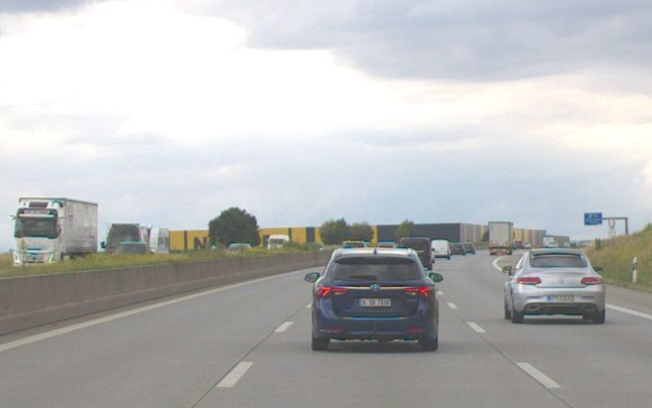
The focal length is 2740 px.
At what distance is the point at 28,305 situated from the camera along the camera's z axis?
45450mm

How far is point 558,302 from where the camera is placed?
5005cm

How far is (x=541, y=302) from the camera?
2001 inches

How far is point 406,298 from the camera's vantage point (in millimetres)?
36130
